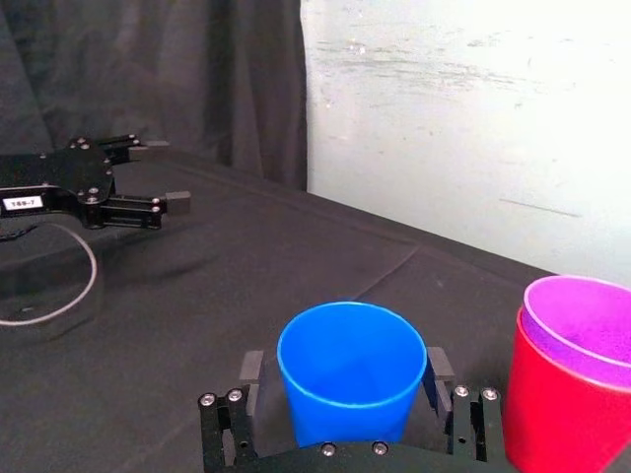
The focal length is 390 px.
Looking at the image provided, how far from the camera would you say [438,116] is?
687 mm

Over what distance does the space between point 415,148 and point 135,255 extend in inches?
21.16

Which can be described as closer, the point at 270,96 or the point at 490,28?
the point at 490,28

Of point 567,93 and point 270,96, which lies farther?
point 270,96

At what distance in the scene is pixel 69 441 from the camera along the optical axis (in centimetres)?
21.4

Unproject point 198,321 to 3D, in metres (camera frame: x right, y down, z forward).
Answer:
(-0.096, 0.063, 0.308)

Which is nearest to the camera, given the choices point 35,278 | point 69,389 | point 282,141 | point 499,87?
point 69,389

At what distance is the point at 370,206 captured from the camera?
0.854 m

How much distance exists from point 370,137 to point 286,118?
0.182 m

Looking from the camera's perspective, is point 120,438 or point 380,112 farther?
point 380,112

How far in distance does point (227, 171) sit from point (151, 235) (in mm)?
237

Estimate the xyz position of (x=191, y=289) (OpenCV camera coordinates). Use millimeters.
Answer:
(-114, 42, 348)

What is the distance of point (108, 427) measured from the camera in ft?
0.730

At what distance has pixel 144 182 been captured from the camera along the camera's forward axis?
1.984 feet

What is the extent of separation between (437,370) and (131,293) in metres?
0.280

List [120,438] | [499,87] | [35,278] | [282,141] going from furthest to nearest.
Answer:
[282,141] → [499,87] → [35,278] → [120,438]

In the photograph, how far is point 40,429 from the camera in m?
0.222

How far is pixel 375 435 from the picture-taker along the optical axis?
15.1 centimetres

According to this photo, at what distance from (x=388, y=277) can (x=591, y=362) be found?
222 millimetres

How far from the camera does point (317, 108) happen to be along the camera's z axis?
2.810 ft

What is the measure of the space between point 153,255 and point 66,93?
0.433 meters

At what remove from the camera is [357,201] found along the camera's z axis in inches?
34.46

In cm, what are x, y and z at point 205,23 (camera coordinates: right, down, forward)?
(-21.4, -41.4, 72.5)
